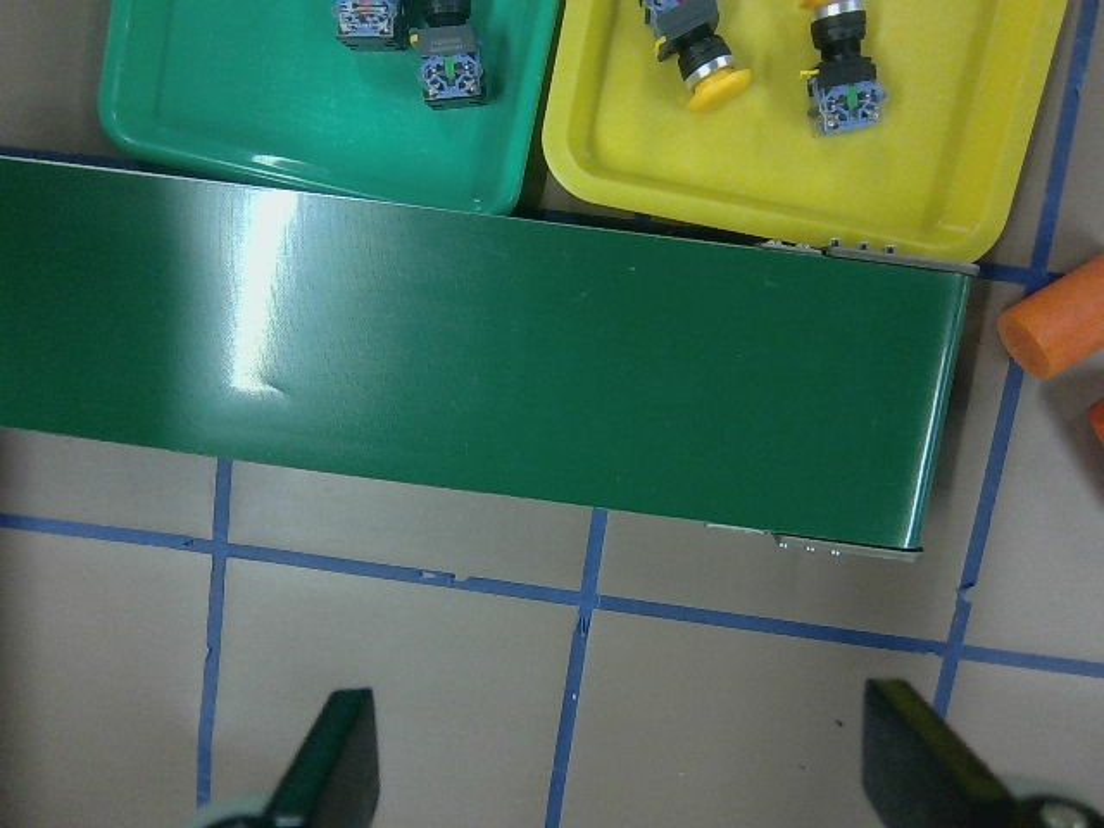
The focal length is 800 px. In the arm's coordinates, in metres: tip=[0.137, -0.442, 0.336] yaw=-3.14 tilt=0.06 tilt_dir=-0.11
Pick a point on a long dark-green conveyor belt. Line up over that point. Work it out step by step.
Long dark-green conveyor belt: pixel (718, 383)
Where the gripper would land: (607, 467)
Gap right in the image ≈ 0.059 m
Gap up in the image ≈ 0.045 m
Image right, in the arm's axes = (cos(yaw), sin(yaw)) = (cos(-3.14), sin(-3.14)) = (-1.000, -0.002)
Image up, in the arm's axes = (-sin(yaw), cos(yaw)) = (0.002, -1.000)
Move = gap right × image right + gap up × image up = 0.059 × (-1.000, -0.002) + 0.045 × (0.002, -1.000) = (-0.059, -0.045) m
Target = tip + move = (0.137, -0.442) + (-0.059, -0.045) = (0.078, -0.487) m
Length of the move = √((-0.059)² + (-0.045)²) = 0.074 m
Already lined up (within 0.02 m)? 0.074 ≥ 0.02, so no
